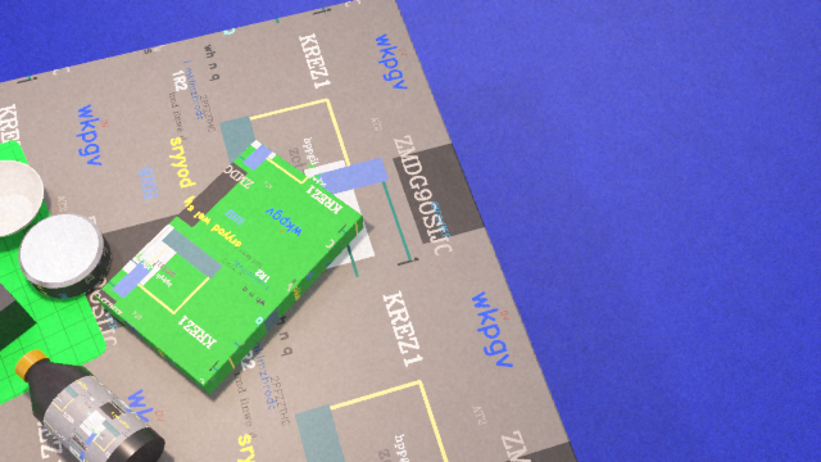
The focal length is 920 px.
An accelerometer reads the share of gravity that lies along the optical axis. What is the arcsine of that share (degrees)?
around 62 deg
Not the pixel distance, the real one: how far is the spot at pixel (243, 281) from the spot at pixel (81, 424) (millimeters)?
around 201 millimeters
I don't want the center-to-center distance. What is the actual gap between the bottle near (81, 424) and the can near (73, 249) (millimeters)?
around 66 millimeters
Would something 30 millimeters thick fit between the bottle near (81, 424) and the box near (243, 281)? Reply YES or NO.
YES
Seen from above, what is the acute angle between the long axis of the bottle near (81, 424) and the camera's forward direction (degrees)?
around 51 deg
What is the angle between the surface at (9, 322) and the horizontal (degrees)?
around 90 deg
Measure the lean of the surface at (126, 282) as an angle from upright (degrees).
around 90 deg
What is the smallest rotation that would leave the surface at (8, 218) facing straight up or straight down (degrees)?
around 0 deg
